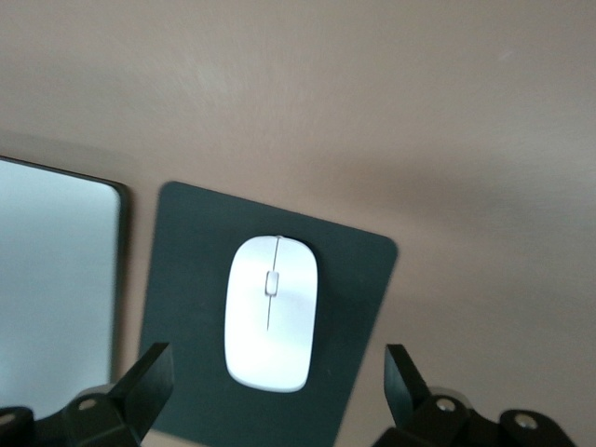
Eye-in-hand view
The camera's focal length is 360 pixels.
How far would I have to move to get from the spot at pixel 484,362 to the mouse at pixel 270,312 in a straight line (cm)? Around 15.0 cm, point to point.
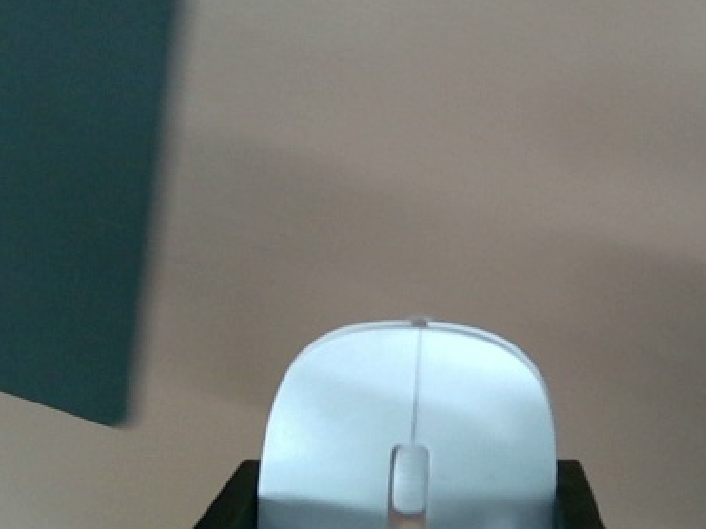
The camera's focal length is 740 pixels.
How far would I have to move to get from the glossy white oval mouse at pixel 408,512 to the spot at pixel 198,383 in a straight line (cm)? Around 22.8 cm, point to point.
